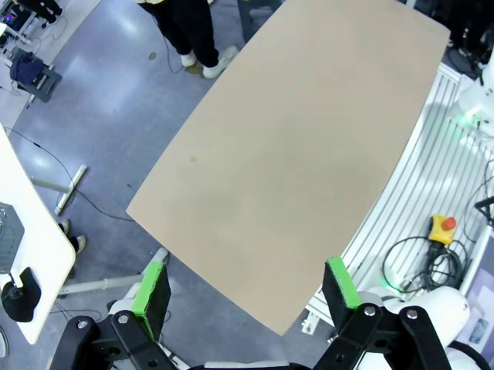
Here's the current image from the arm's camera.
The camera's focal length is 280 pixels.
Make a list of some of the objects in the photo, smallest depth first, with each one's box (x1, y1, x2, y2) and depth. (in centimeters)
white desk: [0, 130, 76, 344], 89.1 cm
white shoe: [76, 235, 86, 254], 182.1 cm
white shoe: [180, 51, 197, 67], 185.0 cm
white shoe: [203, 46, 239, 79], 185.2 cm
white shoe: [60, 219, 69, 236], 188.7 cm
dark office chair: [11, 47, 62, 103], 230.2 cm

